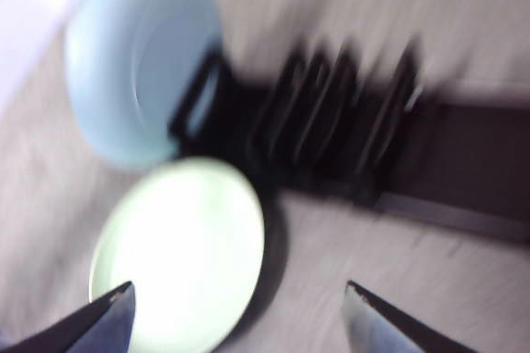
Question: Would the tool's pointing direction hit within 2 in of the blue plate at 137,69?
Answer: No

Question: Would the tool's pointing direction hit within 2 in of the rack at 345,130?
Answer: No

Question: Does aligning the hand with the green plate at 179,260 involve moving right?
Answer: No

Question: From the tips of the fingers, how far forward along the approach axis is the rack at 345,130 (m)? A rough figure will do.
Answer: Estimated 0.25 m.

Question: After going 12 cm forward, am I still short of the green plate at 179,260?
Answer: Yes

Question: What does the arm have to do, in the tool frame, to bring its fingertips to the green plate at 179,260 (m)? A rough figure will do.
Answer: It's 0.06 m to the left, 0.13 m down and 0.26 m forward.

